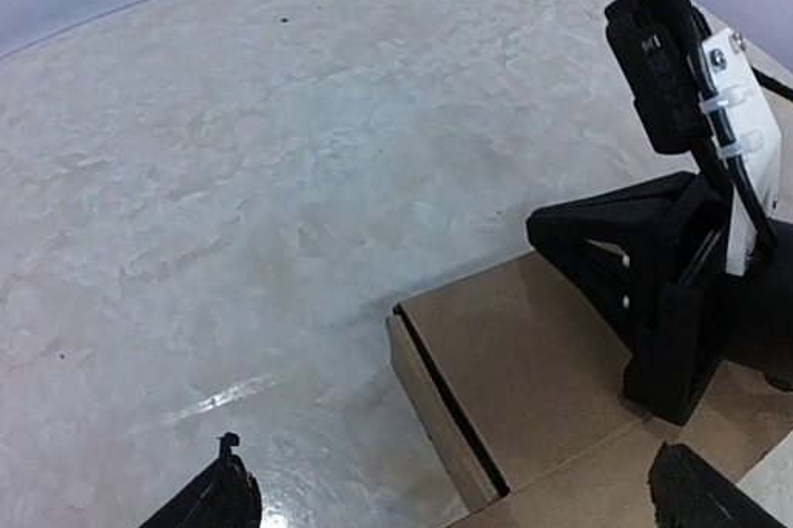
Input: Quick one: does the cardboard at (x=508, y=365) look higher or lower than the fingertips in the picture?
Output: Higher.
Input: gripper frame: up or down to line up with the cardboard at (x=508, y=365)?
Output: Down.
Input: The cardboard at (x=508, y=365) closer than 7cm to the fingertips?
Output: Nope.
